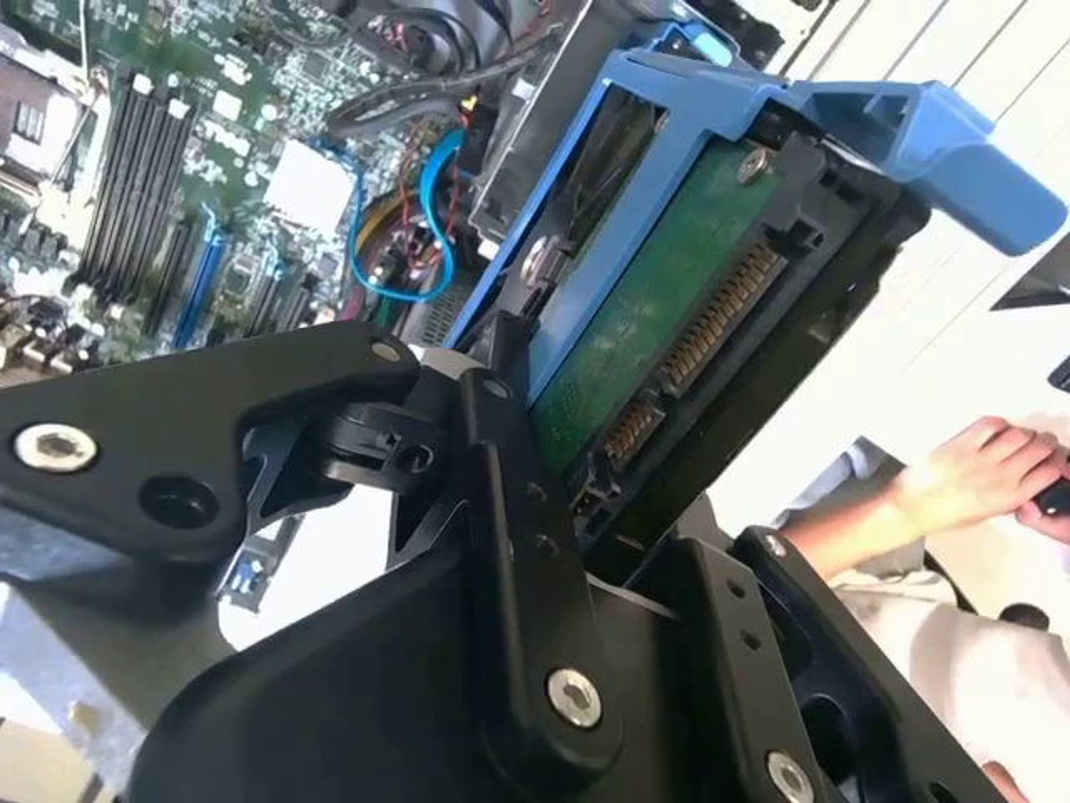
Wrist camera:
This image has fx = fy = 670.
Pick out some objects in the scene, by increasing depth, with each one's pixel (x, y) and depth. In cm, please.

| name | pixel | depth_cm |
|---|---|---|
| blue cable | [443, 151] | 30.4 |
| green computer motherboard | [258, 86] | 37.8 |

